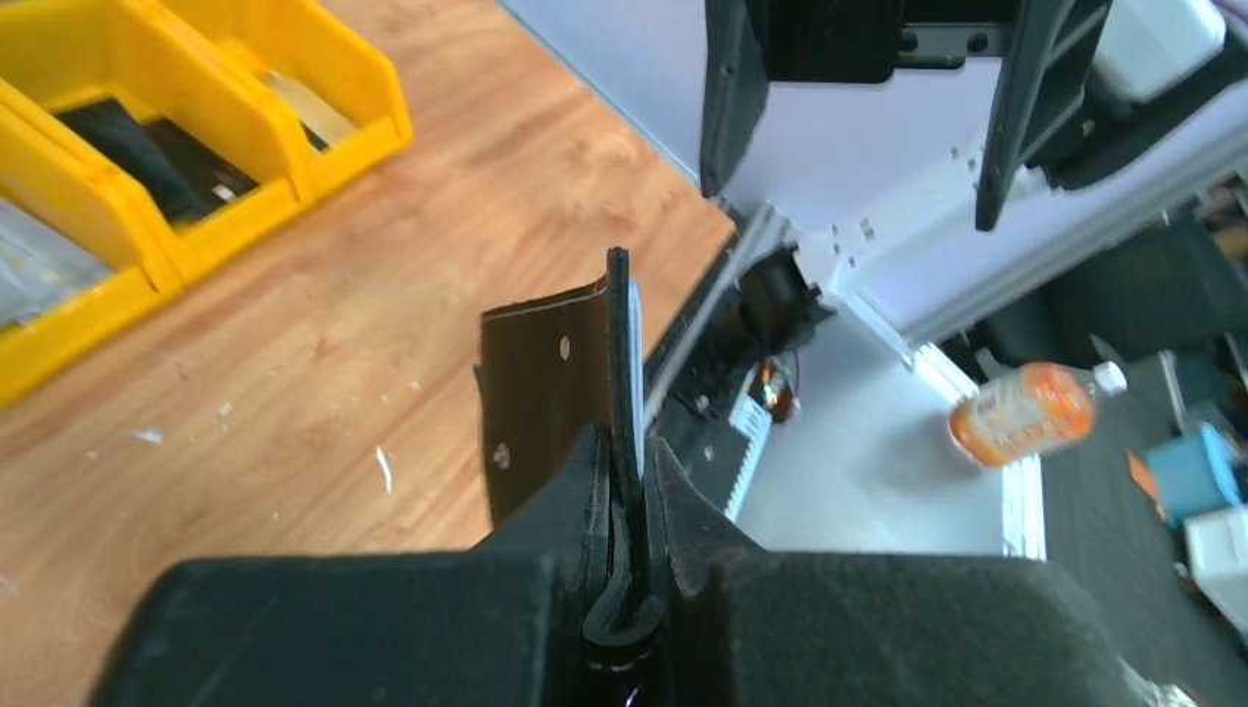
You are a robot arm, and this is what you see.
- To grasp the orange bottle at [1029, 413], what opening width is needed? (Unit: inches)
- Roughly 4.4 in.
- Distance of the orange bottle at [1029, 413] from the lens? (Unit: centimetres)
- Roughly 78.5 cm.
